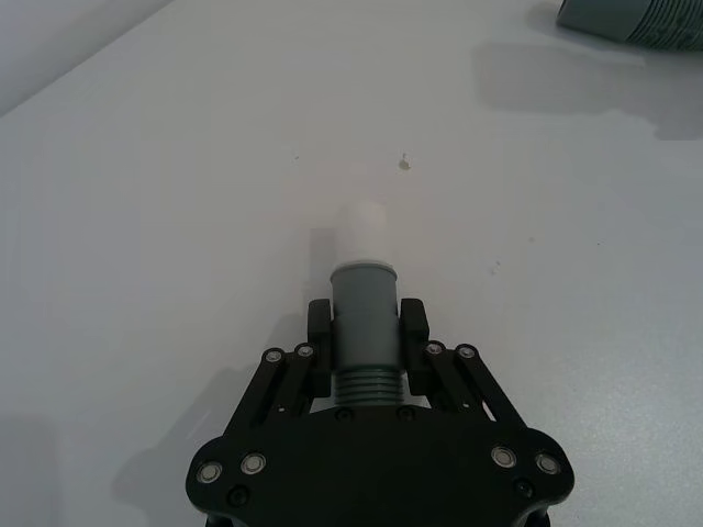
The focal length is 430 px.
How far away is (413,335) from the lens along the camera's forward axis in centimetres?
15.6

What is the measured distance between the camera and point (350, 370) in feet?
0.492

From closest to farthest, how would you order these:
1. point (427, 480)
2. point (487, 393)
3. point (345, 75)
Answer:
point (427, 480)
point (487, 393)
point (345, 75)

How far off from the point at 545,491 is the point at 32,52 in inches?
11.73

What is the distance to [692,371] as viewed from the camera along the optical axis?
0.182 metres

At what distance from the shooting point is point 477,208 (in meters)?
0.199

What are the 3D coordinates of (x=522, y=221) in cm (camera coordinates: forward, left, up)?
(20.0, -8.0, 2.0)

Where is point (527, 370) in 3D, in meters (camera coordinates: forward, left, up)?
(0.168, -0.069, -0.041)

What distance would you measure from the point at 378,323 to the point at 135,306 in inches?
3.85

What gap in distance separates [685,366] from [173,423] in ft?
0.687

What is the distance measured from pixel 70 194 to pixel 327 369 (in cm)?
14.7

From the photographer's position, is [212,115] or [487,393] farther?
[212,115]

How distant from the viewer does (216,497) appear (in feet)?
0.317

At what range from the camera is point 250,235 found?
0.188 meters

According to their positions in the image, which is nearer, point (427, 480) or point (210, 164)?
point (427, 480)

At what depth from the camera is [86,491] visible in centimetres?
14.6

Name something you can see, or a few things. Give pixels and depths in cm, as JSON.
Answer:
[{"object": "dark hose", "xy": [363, 288], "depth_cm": 16.0}]

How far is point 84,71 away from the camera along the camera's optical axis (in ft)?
0.761
